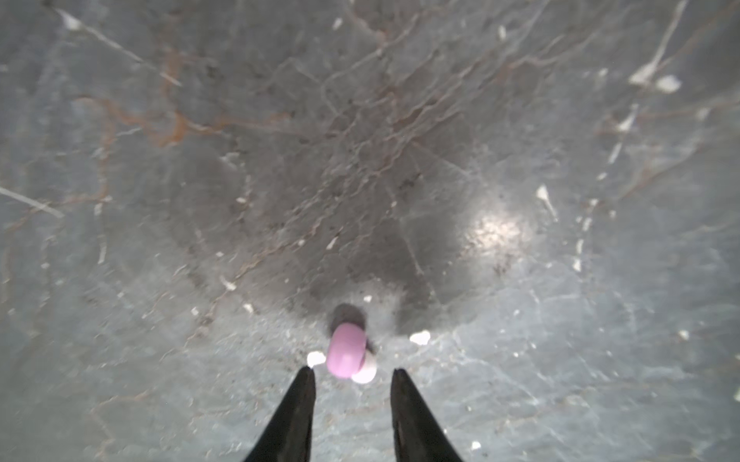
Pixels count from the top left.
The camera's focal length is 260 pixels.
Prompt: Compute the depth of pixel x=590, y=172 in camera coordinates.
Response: Approximately 0.075 m.

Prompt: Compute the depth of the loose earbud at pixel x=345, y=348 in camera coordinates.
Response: Approximately 0.103 m.

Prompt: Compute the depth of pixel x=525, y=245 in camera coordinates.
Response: Approximately 0.086 m.

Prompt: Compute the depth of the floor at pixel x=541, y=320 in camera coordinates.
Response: Approximately 0.097 m.

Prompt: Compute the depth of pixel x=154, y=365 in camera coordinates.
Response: Approximately 0.144 m.

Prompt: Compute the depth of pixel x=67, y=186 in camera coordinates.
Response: Approximately 0.098 m.

